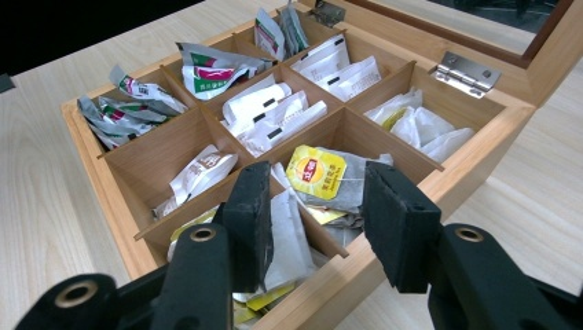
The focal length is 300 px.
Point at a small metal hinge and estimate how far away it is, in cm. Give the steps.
Pixel: (459, 72)
Opposite edges: (440, 64), (492, 86)
Apparent span = sqrt((492 - 440)^2 + (86 - 64)^2) = 56 px
Physical span ≈ 3.6 cm
Depth = focal length * physical span / apparent span = 300 * 3.6 / 56 = 19.3 cm
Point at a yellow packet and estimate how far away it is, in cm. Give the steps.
Pixel: (314, 172)
Opposite edges: (288, 163), (340, 180)
Apparent span = sqrt((340 - 288)^2 + (180 - 163)^2) = 55 px
Physical span ≈ 3.2 cm
Depth = focal length * physical span / apparent span = 300 * 3.2 / 55 = 17.5 cm
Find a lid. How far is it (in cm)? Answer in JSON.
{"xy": [519, 37], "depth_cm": 35.7}
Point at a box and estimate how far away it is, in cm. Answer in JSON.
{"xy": [132, 171], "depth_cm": 20.0}
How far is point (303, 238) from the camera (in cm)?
13.4
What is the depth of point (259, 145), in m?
0.177
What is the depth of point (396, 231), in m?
0.072
